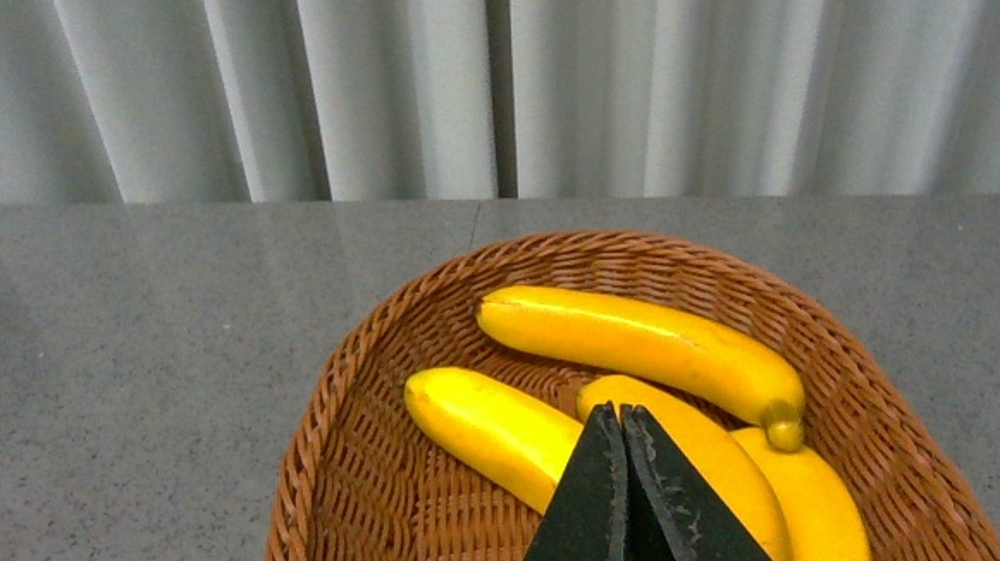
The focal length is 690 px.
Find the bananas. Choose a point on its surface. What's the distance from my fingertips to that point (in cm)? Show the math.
Where the fingertips would meet: at (593, 420), depth ≈ 10.0 cm
Bananas: at (632, 339), depth ≈ 37.0 cm
Forward = object depth - fingertip depth = 37.0 - 10.0 = 27.0 cm
Right of the fingertips ≈ 4.2 cm
Down from the fingertips ≈ 1.7 cm
Straight-line distance = sqrt(forward^2 + right^2 + down^2) = sqrt(27.0^2 + 4.2^2 + 1.7^2) = 27.4 cm
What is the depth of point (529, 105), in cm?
59.7
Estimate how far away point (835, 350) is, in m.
0.33
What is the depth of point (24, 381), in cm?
41.3
